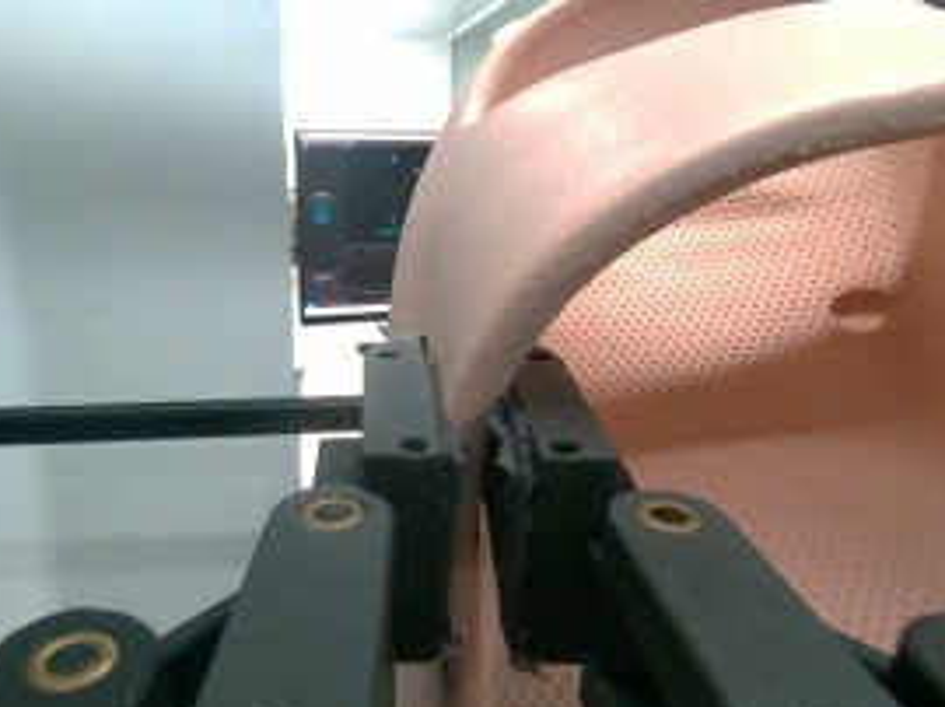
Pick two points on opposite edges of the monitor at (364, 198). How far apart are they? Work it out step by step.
Physical size ≈ 34.2 cm
Edges: (364, 134), (364, 316)
Size in pixels = 316 − 134 = 182 px
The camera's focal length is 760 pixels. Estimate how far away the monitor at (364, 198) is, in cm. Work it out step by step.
Distance from the camera = focal length × physical size / size in pixels = 760 × 34.2 / 182 = 142.8 cm
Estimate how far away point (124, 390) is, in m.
1.484
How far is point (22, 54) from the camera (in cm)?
126.6
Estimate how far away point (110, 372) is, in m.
1.468
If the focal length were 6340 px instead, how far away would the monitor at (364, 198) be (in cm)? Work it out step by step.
Distance from the camera = focal length × physical size / size in pixels = 6340 × 34.2 / 182 = 1191.4 cm
